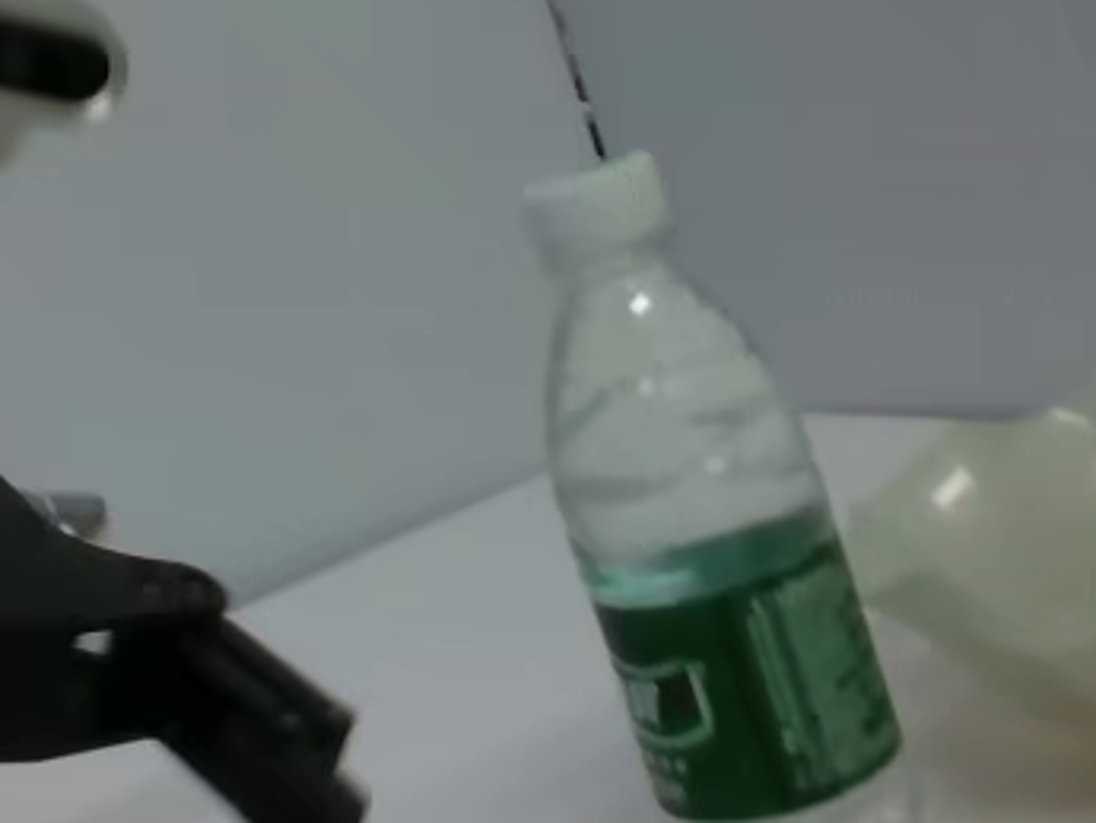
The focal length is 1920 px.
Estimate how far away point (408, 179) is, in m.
0.953
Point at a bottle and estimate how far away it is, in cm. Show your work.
Position in the image: (738, 640)
Edges: (585, 585), (830, 503)
Size in pixels = √((830 - 585)² + (585 - 503)²) = 258 px
Actual size ≈ 5.9 cm
Distance from the camera = focal length · actual size / size in pixels = 1920 · 5.9 / 258 = 43.9 cm
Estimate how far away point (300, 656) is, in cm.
79.2
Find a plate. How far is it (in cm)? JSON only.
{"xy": [1040, 573], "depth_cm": 55.3}
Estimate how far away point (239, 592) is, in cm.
91.8
